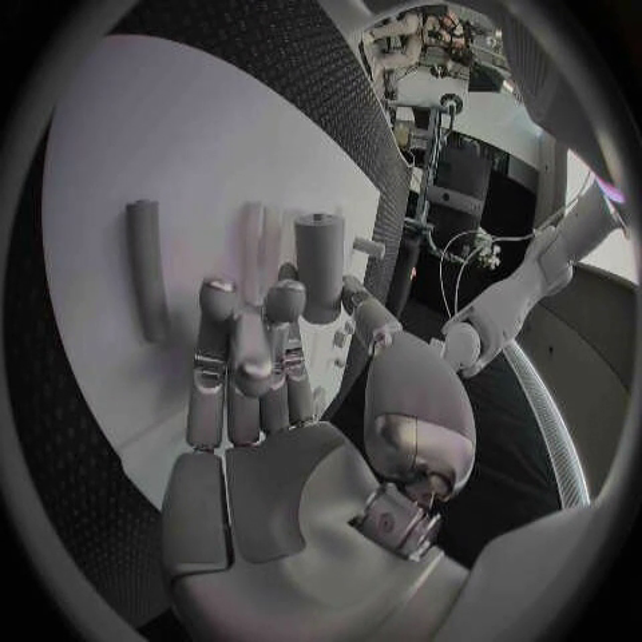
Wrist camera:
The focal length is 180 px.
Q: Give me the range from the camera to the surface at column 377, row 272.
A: 44.9 cm.
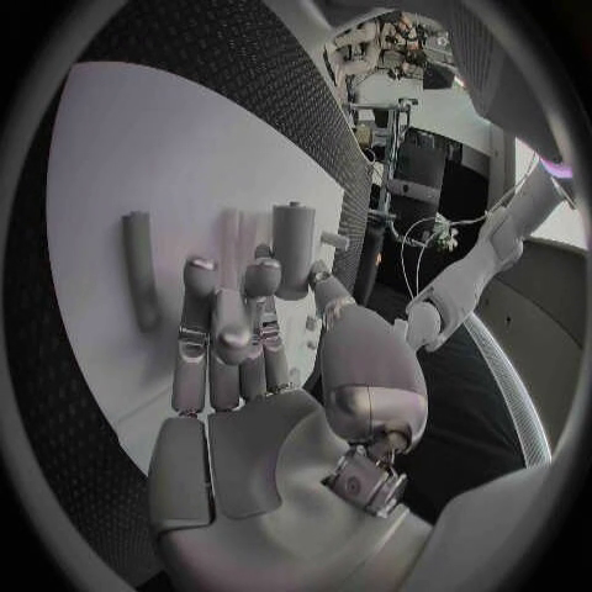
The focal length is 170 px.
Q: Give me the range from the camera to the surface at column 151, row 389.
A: 8.7 cm.
